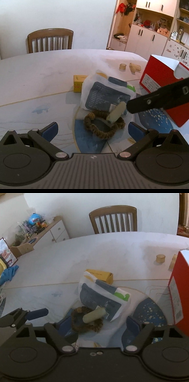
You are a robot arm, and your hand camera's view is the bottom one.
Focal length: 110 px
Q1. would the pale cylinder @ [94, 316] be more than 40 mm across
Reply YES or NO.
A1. NO

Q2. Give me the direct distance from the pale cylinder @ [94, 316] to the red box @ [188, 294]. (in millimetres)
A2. 180 mm

